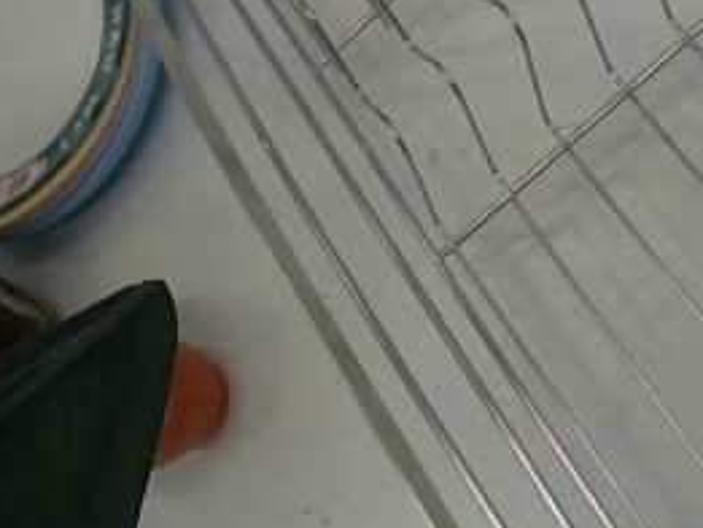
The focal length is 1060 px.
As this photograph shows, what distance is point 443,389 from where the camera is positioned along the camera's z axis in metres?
0.437

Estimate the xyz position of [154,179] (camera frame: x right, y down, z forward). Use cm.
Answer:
(-9.6, -4.3, 54.1)

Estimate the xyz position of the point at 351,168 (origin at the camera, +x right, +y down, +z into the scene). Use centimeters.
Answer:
(0.1, -4.3, 47.5)

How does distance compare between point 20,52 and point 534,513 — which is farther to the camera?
point 20,52

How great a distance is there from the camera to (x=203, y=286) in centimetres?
51.6

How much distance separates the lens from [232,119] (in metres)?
0.518

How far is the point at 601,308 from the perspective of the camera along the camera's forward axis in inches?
15.80

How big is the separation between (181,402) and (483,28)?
201 millimetres

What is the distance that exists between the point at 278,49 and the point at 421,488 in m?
0.215

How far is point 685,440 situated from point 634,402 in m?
0.024

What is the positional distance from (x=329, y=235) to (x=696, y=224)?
6.55 inches

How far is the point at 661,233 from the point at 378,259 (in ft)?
0.416

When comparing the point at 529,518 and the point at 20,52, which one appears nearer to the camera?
the point at 529,518

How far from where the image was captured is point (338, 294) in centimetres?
47.1

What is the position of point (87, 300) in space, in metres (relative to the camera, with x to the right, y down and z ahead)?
(-0.130, 0.017, 0.556)

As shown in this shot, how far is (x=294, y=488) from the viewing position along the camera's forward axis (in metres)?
0.473

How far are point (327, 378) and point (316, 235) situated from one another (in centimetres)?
6.2

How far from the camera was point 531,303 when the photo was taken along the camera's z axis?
0.418 m

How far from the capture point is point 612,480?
1.281 ft

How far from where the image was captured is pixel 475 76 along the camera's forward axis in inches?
17.45
